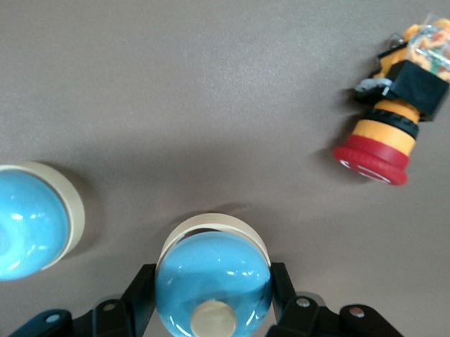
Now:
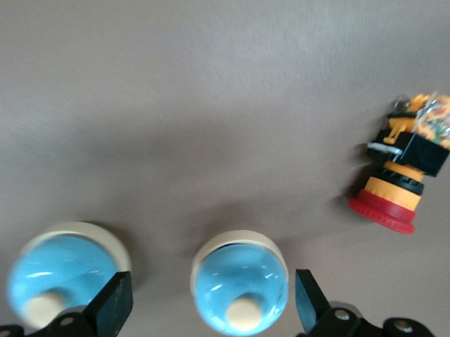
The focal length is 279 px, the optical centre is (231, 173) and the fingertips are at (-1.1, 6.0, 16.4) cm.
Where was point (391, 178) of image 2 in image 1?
[381, 117]
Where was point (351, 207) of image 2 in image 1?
[337, 157]
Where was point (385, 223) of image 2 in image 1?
[375, 168]
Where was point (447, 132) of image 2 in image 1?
[446, 62]
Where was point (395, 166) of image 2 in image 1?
[385, 104]
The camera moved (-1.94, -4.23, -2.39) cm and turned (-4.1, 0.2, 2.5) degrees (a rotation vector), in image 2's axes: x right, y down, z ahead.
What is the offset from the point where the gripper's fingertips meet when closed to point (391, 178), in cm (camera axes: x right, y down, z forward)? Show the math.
Same point in image 1: (381, 117)
Lens distortion: small
With the camera's turn undone = (381, 117) rotated by (4.1, -0.2, -2.5) degrees = (379, 89)
Shift in y = 89 - 178 = -89 px
Pixels from centre = 89 - 173 = -84 px
Depth = (focal length * move down - pixels from centre * move ahead) / shift = (279 * (-4.23) - (-84) * (-2.39)) / (-89) = (-1180.17 - 200.76) / (-89) = -1380.93 / (-89) = 15.5 cm
Right of the camera = (x - centre x) * depth / focal length = (391 - 231) * 15.5 / 279 = 8.9 cm
Down from the camera = (y - centre y) * depth / focal length = (178 - 173) * 15.5 / 279 = 0.3 cm
Offset = (right, down, depth) - fingertips = (8.9, 0.3, 15.5) - (-1.1, 6.0, 16.4) = (10.0, -5.7, -0.9) cm
If I closed now, would that point be between the fingertips? no
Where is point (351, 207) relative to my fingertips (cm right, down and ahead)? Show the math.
Same point in image 1: (337, 157)
Lens distortion: small
With the camera's turn undone = (337, 157) rotated by (4.1, -0.2, -2.5) degrees = (335, 132)
Shift in y = 132 - 207 = -75 px
Pixels from centre = 132 - 173 = -41 px
Depth = (focal length * move down - pixels from centre * move ahead) / shift = (279 * (-4.23) - (-41) * (-2.39)) / (-75) = (-1180.17 - 97.99) / (-75) = -1278.16 / (-75) = 17.0 cm
Right of the camera = (x - centre x) * depth / focal length = (351 - 231) * 17.0 / 279 = 7.3 cm
Down from the camera = (y - centre y) * depth / focal length = (207 - 173) * 17.0 / 279 = 2.1 cm
Offset = (right, down, depth) - fingertips = (7.3, 2.1, 17.0) - (-1.1, 6.0, 16.4) = (8.4, -3.9, 0.6) cm
If I closed now, would that point be between the fingertips? no
